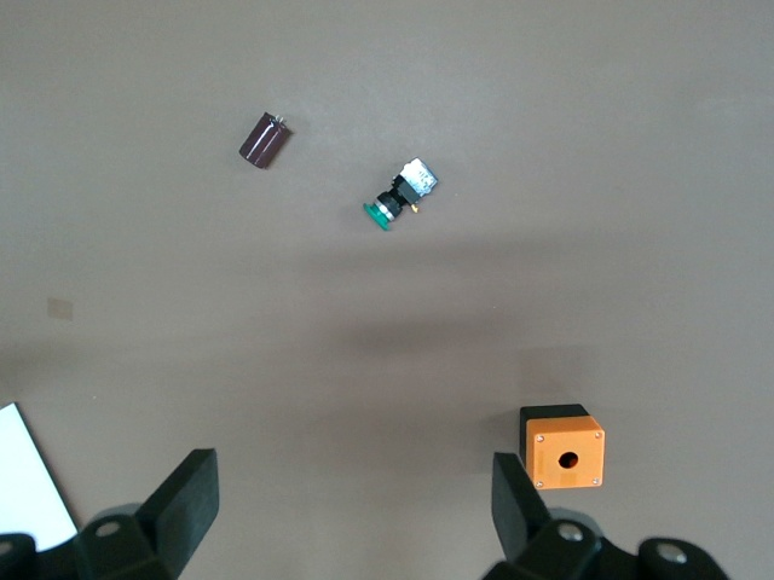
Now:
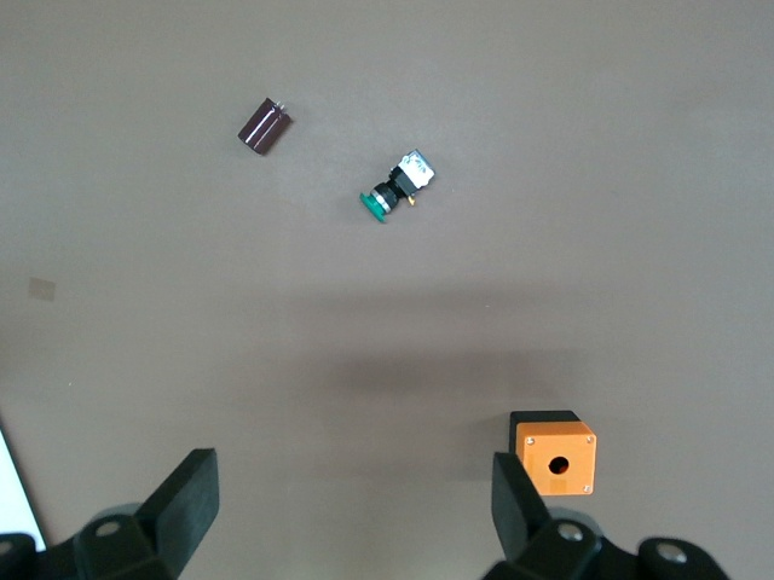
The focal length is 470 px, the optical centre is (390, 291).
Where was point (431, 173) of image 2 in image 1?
[433, 180]
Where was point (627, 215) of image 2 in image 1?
[632, 211]
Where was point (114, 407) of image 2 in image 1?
[137, 417]
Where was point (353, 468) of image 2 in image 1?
[369, 465]
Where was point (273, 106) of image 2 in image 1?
[272, 121]
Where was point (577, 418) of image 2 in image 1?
[586, 412]
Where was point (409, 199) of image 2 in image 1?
[412, 207]
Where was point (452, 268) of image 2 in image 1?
[458, 272]
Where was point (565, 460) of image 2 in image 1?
[574, 455]
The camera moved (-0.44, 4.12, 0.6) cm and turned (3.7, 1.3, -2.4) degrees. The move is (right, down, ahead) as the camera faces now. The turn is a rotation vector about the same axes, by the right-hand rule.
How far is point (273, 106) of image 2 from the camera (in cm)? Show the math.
Same point in image 1: (272, 121)
Lens distortion: small
With the camera's turn undone = (272, 121) rotated by (-3.7, -1.3, 2.4) degrees = (270, 149)
Disparity in y = 149 - 106 = 43 px
Pixels from centre = 149 - 291 = -142 px
Depth = (focal length × move down - pixels from centre × move ahead) / disparity = (470 × 4.12 - (-142) × 0.6) / 43 = (1936.4 - (-85.2)) / 43 = 2021.6 / 43 = 47.0 cm
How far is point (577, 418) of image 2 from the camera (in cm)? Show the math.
Same point in image 1: (586, 412)
Lens distortion: small
With the camera's turn undone = (586, 412) rotated by (-3.7, -1.3, 2.4) degrees = (571, 452)
Disparity in y = 452 - 418 = 34 px
Pixels from centre = 452 - 291 = 161 px
Depth = (focal length × move down - pixels from centre × move ahead) / disparity = (470 × 4.12 - 161 × 0.6) / 34 = (1936.4 - 96.6) / 34 = 1839.8 / 34 = 54.1 cm
